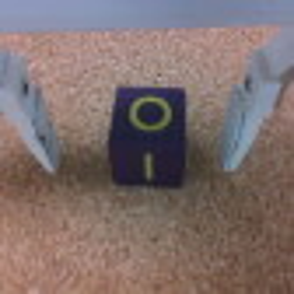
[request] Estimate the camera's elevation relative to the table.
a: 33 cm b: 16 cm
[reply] b
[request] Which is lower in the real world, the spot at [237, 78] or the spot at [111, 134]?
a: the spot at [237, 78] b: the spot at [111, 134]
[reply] a
